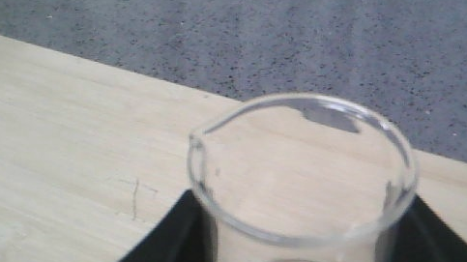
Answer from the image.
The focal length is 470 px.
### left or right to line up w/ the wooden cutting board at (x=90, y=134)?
Left, as far as I can tell.

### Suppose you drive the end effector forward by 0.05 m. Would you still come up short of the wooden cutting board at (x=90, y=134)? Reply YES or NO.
YES

